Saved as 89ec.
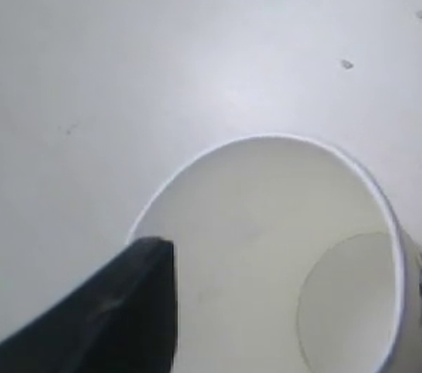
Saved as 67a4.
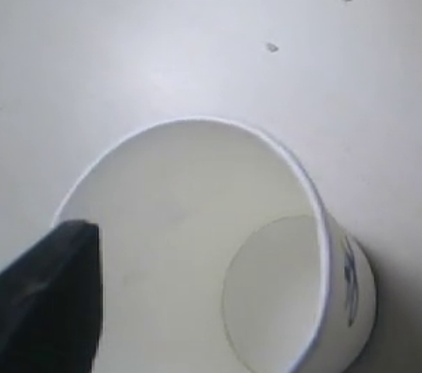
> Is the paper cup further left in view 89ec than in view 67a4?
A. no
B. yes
A
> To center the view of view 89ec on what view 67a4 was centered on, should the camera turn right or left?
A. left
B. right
B
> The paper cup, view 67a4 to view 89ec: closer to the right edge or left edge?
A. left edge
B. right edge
B
